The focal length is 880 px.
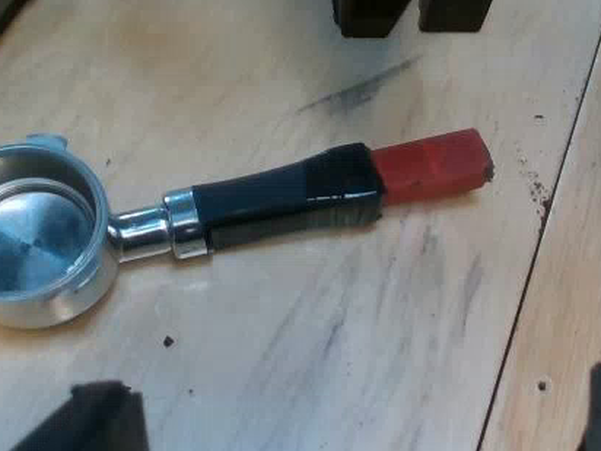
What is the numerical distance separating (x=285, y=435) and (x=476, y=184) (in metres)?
0.13

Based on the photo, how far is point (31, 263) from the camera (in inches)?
12.67

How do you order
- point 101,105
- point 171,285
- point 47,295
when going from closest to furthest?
point 47,295, point 171,285, point 101,105

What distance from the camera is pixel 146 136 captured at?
374mm

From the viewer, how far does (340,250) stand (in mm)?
352

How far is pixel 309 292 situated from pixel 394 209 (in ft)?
0.17

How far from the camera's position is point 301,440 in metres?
0.31

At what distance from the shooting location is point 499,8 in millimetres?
430

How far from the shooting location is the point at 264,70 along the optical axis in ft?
1.30

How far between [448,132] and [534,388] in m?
0.12

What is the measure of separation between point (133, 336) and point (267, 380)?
0.05m

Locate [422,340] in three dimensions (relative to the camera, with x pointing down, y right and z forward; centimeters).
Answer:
(4.4, 4.6, 33.4)

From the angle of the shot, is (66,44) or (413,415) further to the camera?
(66,44)

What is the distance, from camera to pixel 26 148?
12.67 inches

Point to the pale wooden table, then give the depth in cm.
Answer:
(344, 367), 32.6 cm

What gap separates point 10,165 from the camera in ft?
1.07

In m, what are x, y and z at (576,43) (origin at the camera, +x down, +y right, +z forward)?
(-0.087, 0.132, 0.421)

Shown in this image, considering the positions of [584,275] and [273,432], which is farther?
[584,275]
